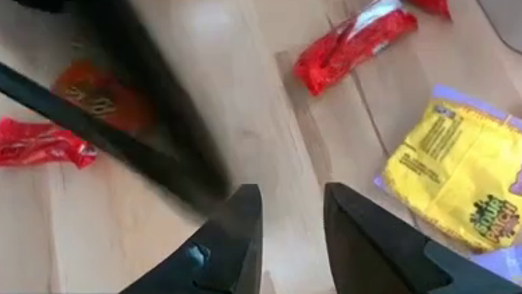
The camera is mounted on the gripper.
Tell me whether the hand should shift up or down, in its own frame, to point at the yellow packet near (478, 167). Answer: down
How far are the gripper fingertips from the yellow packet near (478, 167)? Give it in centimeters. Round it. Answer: 16
